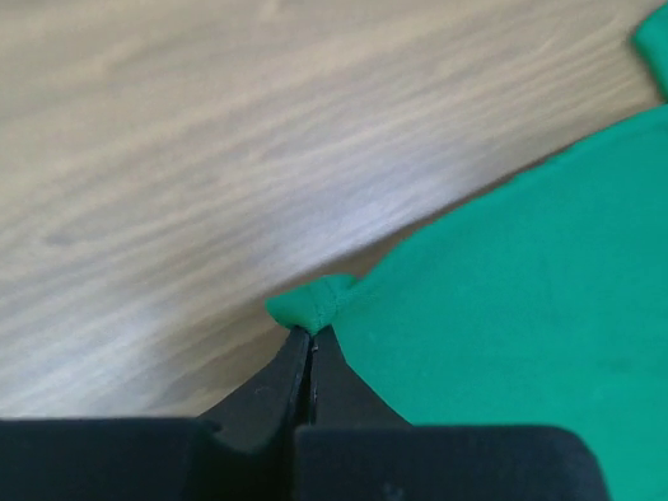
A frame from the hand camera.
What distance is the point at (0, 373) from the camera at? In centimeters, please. Around 22.5 cm
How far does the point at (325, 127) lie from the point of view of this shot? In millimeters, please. Around 285 mm
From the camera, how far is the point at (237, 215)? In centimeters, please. Around 26.5 cm
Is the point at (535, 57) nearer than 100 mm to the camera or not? No
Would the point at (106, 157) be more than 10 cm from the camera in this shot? Yes
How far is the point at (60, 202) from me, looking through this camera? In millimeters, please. Around 241 mm
